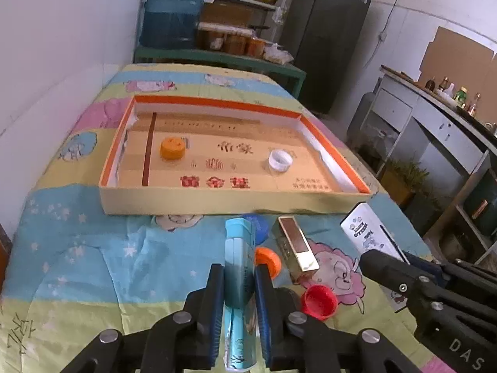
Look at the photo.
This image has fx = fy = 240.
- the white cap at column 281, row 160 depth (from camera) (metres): 0.313
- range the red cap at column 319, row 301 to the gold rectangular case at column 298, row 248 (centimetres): 4.9
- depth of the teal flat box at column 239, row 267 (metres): 0.112
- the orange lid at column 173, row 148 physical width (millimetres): 31
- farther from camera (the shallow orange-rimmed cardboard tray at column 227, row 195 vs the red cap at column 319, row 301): shallow orange-rimmed cardboard tray
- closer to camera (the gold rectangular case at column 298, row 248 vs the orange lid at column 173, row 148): gold rectangular case
